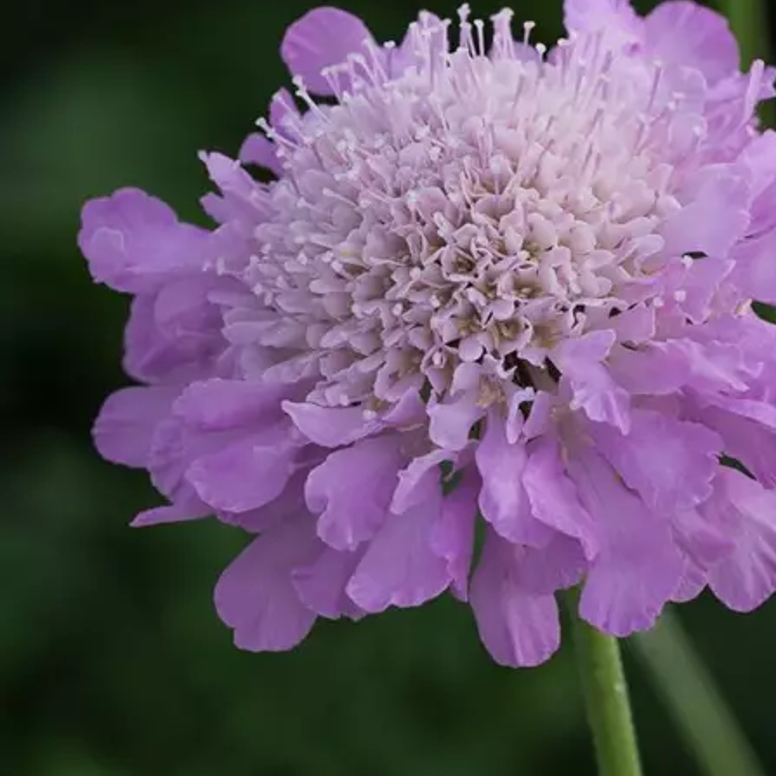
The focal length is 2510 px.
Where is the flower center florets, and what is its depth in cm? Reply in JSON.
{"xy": [464, 210], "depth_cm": 15.5}
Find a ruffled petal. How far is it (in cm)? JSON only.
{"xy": [624, 554], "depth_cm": 14.4}
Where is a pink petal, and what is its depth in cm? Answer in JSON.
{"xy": [754, 542], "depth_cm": 14.9}
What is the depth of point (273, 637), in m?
0.152
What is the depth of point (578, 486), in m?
0.148
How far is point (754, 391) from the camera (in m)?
0.147
